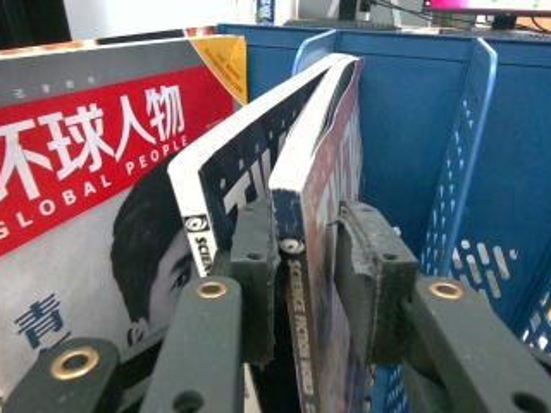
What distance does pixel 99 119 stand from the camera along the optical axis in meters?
0.165

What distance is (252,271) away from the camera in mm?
69

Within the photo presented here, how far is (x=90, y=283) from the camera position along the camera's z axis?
0.549 ft

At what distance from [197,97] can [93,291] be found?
0.128 m

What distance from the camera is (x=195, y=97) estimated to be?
23.1cm

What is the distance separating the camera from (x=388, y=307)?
2.99 inches

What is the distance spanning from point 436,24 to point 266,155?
174.7 centimetres

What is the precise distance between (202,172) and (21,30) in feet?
5.215

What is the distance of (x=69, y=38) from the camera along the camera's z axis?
4.239 ft

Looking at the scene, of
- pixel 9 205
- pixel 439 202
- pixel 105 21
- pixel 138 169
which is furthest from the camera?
pixel 105 21

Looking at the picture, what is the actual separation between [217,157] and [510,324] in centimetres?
30.3

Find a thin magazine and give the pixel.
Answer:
(321, 162)

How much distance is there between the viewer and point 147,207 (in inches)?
7.85

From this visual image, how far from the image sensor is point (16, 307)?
13.7 cm

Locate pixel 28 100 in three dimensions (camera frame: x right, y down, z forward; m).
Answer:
(-0.091, -0.039, 0.135)

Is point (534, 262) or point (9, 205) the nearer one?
point (9, 205)

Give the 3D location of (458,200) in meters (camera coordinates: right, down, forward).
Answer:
(0.081, -0.003, 0.166)

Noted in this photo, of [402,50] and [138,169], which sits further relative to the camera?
[402,50]
